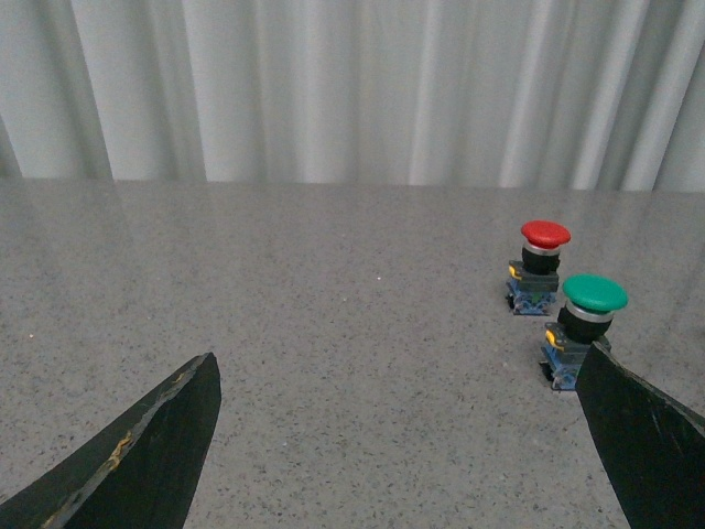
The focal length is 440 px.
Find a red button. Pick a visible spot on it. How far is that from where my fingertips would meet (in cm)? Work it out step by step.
Where the fingertips would meet: pixel (396, 351), depth ~ 10.2 cm
Red button: pixel (544, 234), depth ~ 35.0 cm
Ahead = object depth - fingertip depth = 35.0 - 10.2 = 24.8 cm
Right of the fingertips ~ 14.3 cm
Down from the fingertips ~ -4.8 cm
Total distance = sqrt(ahead**2 + right**2 + down**2) = sqrt(24.8**2 + 14.3**2 + (-4.8)**2) = 29.0 cm
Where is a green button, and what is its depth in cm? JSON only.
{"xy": [593, 292], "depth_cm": 27.8}
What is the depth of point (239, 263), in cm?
45.2
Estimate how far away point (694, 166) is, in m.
0.65
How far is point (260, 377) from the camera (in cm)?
30.9
